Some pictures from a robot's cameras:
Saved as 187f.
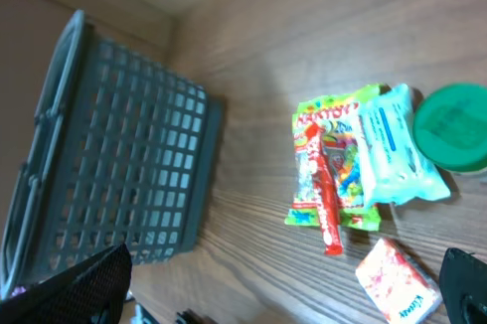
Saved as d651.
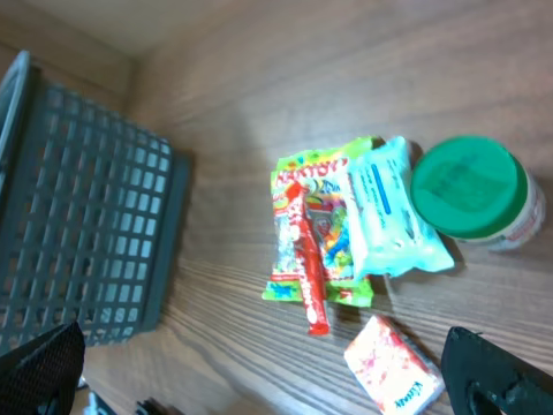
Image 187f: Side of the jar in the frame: right.
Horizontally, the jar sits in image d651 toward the right.
